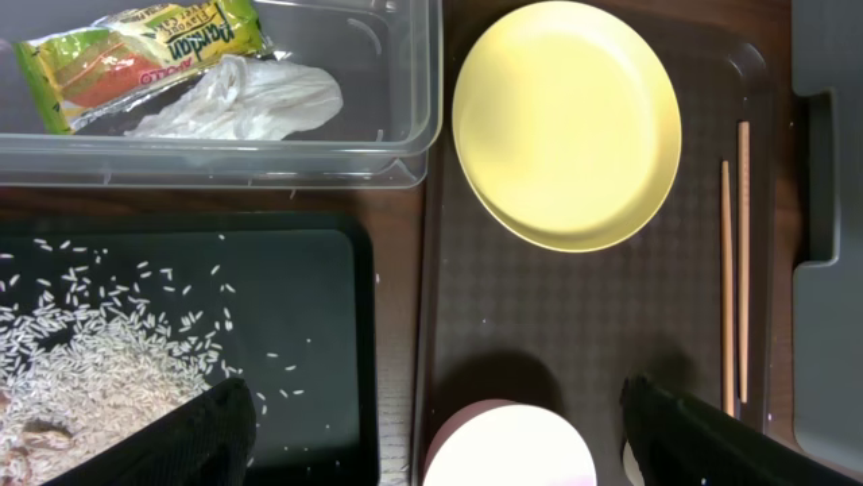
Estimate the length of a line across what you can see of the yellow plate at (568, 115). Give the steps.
Physical size ≈ 17.9 cm
Edge pixels: (453, 126), (680, 126)
Size in pixels = 680 - 453 = 227 px
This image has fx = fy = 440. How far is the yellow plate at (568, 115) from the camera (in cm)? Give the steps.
Depth = focal length * physical size / size in pixels = 440 * 17.9 / 227 = 34.7 cm
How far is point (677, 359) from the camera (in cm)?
36.0
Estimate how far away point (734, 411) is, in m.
0.37
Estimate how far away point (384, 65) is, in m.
0.31
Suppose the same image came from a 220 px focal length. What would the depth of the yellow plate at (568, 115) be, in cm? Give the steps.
Depth = focal length * physical size / size in pixels = 220 * 17.9 / 227 = 17.3 cm
